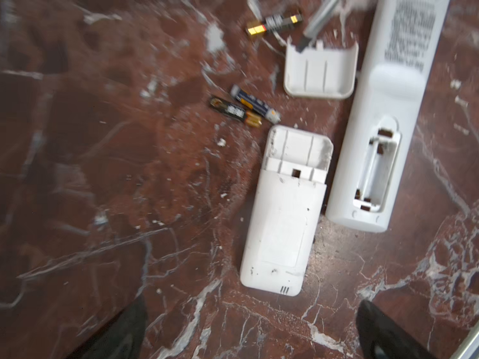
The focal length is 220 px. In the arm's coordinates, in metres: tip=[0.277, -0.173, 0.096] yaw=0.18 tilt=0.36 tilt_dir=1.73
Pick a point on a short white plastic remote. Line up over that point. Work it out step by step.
Short white plastic remote: at (280, 231)
Spot straight below the gripper: (247, 246)
Offset right in the image: about 0.026 m
Offset up in the image: about 0.011 m
Image right, in the arm's axes = (cos(yaw), sin(yaw)) = (cos(0.18), sin(0.18)) = (0.984, 0.179)
Image up, in the arm's axes = (-sin(yaw), cos(yaw)) = (-0.179, 0.984)
Move = offset right * image right + offset up * image up = 0.026 * (0.984, 0.179) + 0.011 * (-0.179, 0.984) = (0.024, 0.015) m
Goal = tip + move = (0.277, -0.173) + (0.024, 0.015) = (0.301, -0.158) m
Length of the move = sqrt(0.024^2 + 0.015^2) = 0.028 m
Lined up before moving (within 0.02 m)? 0.028 >= 0.02, so no
